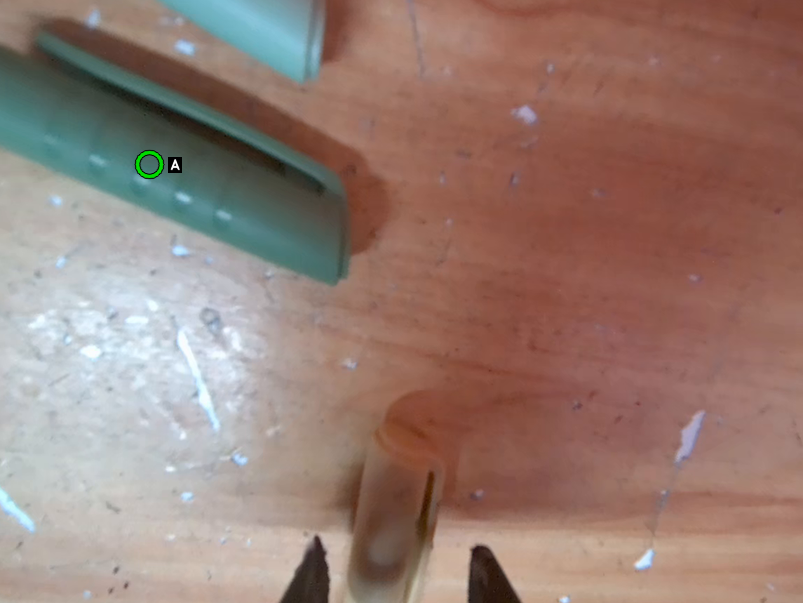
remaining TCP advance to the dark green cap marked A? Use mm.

About 9 mm.

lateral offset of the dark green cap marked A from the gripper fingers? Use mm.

35 mm to the left.

